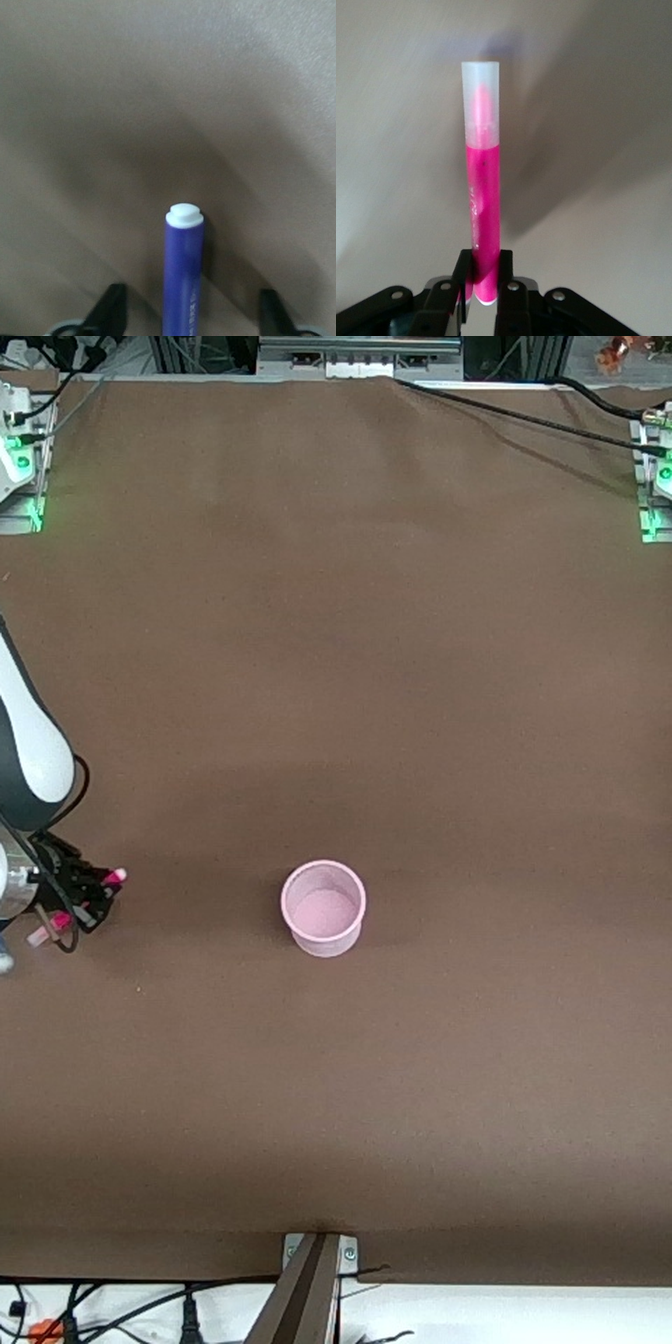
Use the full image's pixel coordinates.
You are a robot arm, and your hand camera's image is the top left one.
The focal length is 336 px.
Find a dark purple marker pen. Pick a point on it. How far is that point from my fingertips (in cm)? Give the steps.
Where the fingertips would meet: at (192, 301), depth ≈ 16.4 cm
Dark purple marker pen: at (182, 296), depth ≈ 13.0 cm
Forward = object depth - fingertip depth = 13.0 - 16.4 = -3.4 cm
Right of the fingertips ≈ -0.2 cm
Down from the fingertips ≈ -1.5 cm
Total distance = √(forward² + right² + down²) = √((-3.4)² + (-0.2)² + (-1.5)²) = 3.7 cm
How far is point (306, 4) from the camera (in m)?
0.112
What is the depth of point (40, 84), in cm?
12.5
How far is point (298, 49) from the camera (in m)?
0.116
